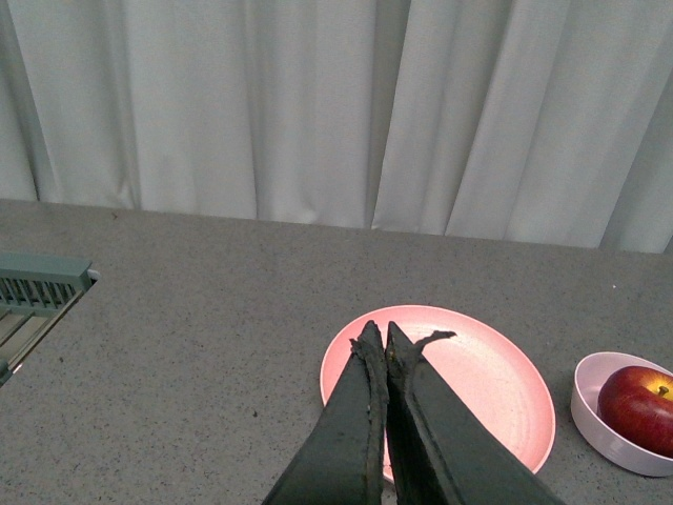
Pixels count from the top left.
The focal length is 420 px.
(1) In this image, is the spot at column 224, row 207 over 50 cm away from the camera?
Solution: Yes
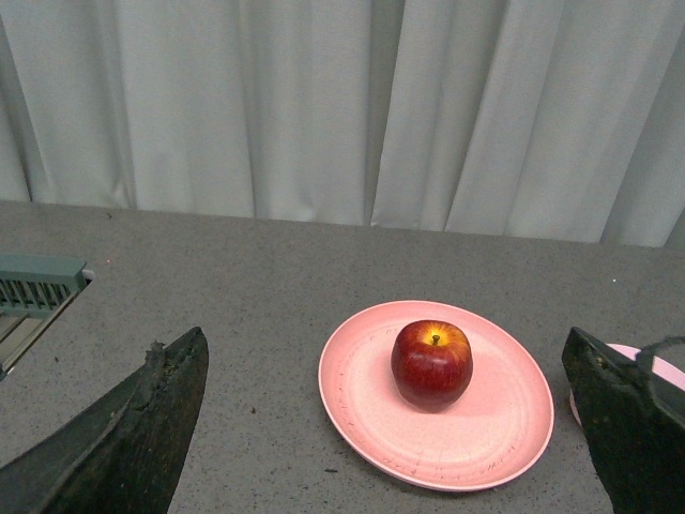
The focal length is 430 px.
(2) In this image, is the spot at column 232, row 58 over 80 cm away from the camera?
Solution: No
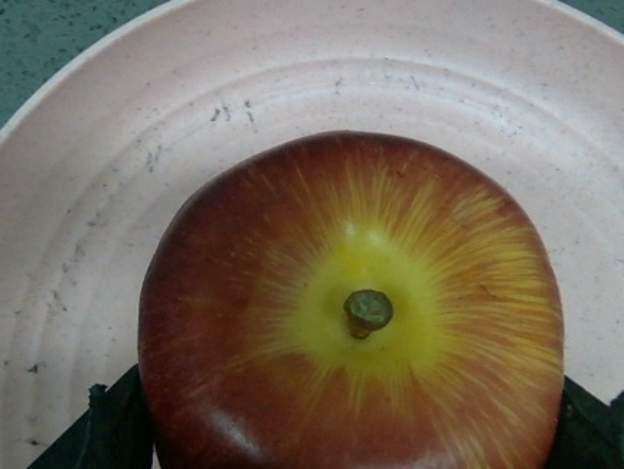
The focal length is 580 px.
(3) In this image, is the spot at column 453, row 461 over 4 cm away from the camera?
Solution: Yes
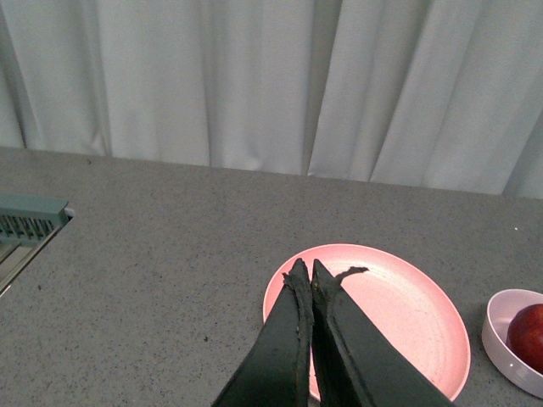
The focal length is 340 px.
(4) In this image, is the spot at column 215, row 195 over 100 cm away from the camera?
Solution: No
